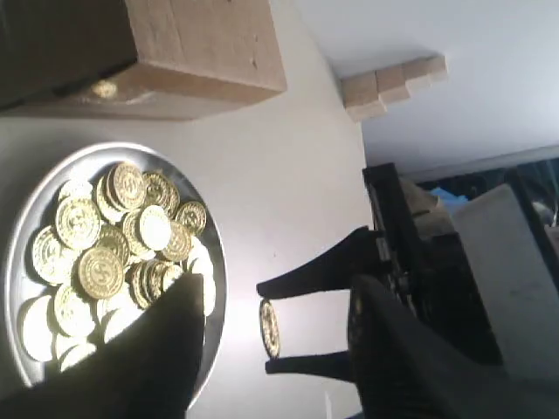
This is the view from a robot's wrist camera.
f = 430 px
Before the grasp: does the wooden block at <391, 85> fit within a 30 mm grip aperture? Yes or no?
No.
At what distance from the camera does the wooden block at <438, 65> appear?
939 mm.
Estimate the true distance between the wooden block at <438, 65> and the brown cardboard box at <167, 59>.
855 mm.
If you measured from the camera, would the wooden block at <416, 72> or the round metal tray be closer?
The round metal tray.
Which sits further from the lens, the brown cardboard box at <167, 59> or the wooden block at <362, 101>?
The wooden block.
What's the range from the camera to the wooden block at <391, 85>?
967 mm.
